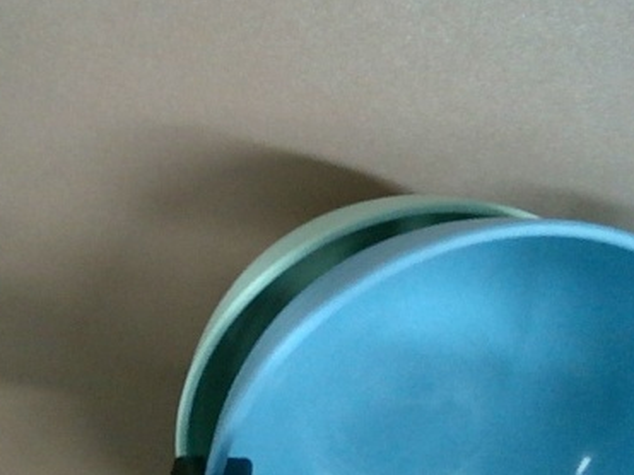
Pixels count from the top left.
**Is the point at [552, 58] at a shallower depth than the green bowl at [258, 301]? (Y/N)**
N

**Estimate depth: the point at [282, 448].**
0.176 m

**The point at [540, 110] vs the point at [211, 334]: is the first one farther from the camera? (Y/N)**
Y

